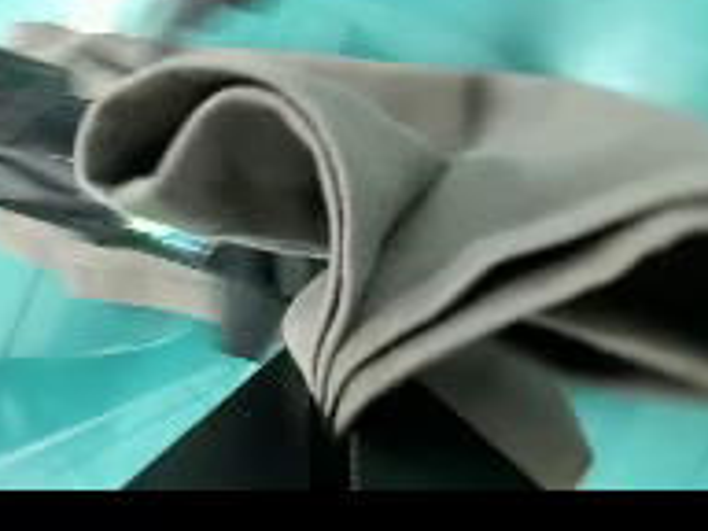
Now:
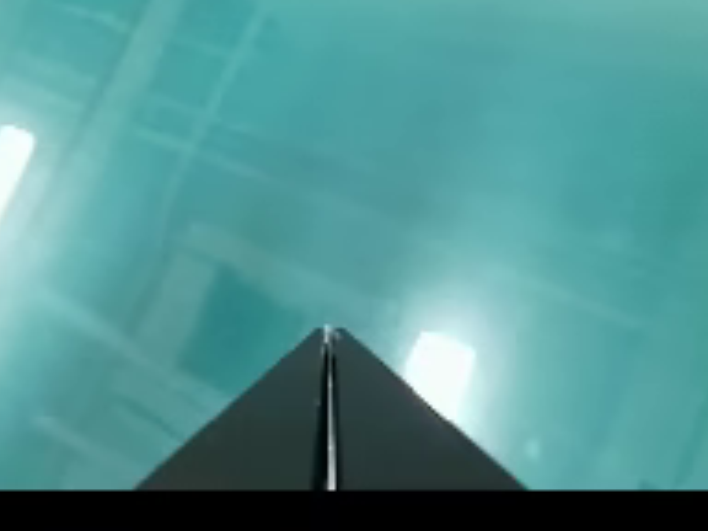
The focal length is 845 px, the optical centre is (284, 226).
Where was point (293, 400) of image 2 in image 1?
on the gripper
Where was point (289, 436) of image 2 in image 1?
on the gripper
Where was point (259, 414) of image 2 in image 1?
on the gripper
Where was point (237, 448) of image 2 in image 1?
on the gripper
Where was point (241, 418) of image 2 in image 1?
on the gripper
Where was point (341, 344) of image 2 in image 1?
on the gripper
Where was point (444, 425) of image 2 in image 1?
on the gripper
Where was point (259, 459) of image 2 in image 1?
on the gripper
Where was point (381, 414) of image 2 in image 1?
on the gripper
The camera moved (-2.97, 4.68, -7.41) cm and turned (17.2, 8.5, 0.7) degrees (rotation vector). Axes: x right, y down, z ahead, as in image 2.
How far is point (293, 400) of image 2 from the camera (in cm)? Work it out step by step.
Match in image 1: it moves with the camera, so can't triangulate
Estimated depth ≈ 13.1 cm
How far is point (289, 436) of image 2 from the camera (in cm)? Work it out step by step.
Match in image 1: it moves with the camera, so can't triangulate
Estimated depth ≈ 11.8 cm
